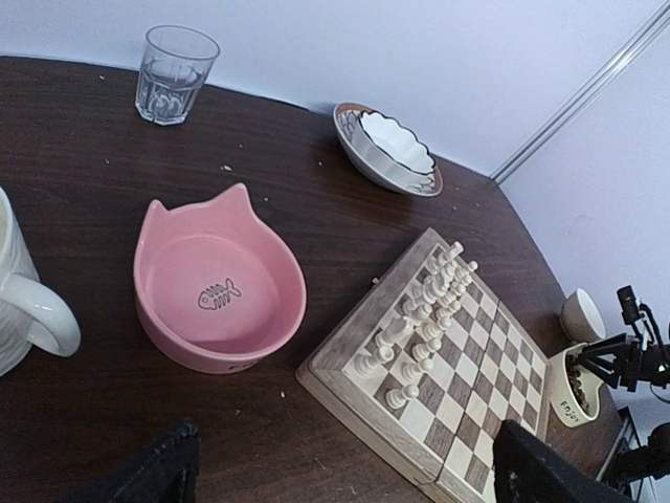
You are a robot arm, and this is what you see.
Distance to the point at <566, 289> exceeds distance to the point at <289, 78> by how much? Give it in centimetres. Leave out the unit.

26.6

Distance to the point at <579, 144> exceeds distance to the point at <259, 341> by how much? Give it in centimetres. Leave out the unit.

49.2

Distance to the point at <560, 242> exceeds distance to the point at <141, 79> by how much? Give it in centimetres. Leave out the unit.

49.1

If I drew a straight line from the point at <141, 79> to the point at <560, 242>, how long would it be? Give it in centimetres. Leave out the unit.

91.9

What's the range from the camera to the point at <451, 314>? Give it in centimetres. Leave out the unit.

37.6

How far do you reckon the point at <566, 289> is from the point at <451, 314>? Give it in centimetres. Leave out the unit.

57.6

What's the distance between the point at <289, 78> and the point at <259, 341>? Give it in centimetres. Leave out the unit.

42.0

